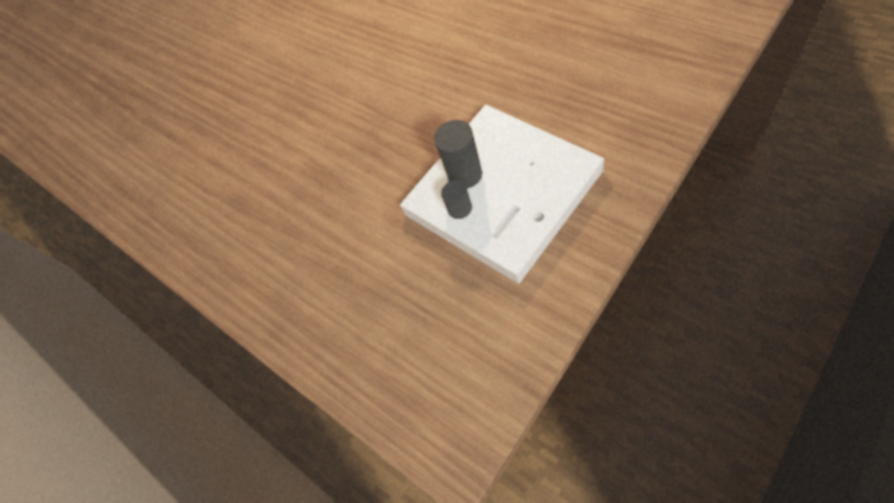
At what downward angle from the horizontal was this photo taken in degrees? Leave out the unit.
60

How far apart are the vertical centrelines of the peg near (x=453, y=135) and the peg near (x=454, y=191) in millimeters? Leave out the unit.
45

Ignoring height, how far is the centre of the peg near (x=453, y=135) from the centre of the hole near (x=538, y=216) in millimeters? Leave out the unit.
102

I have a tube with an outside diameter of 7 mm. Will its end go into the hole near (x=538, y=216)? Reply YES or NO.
YES

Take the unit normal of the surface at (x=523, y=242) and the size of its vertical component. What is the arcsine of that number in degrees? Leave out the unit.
90

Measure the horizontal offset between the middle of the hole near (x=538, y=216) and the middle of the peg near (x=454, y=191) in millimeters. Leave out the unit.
87

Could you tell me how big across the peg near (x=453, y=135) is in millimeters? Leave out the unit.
41

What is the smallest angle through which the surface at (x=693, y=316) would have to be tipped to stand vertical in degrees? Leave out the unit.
90

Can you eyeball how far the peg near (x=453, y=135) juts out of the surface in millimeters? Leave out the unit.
70

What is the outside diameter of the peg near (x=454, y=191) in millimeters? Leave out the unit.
29

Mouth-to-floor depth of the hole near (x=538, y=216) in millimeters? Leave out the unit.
10

